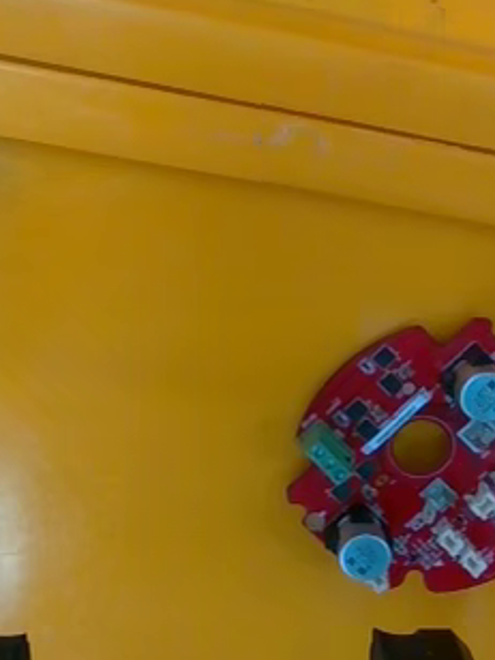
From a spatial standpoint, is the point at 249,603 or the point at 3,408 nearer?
the point at 3,408

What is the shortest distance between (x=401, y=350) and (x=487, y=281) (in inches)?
1.33

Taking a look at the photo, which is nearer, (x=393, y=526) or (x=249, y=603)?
(x=393, y=526)

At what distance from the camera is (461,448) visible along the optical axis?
0.276m

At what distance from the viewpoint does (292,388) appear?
27.1cm

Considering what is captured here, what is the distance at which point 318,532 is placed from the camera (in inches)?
11.27

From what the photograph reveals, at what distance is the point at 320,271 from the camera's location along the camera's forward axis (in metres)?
0.256

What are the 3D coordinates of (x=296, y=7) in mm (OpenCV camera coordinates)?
(14, -88, 225)

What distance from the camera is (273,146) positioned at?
17.4cm

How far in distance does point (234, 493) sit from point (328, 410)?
0.144 feet

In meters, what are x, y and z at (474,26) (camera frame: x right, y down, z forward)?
(0.064, -0.085, 0.232)

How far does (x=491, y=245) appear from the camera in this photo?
0.851ft

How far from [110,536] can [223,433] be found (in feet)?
0.176

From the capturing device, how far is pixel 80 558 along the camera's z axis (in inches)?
11.38

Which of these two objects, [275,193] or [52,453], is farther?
[52,453]

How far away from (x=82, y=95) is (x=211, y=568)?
0.607 ft

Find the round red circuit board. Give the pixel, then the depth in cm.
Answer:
[436, 457], 28.2 cm

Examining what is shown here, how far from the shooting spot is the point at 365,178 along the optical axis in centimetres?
17.9
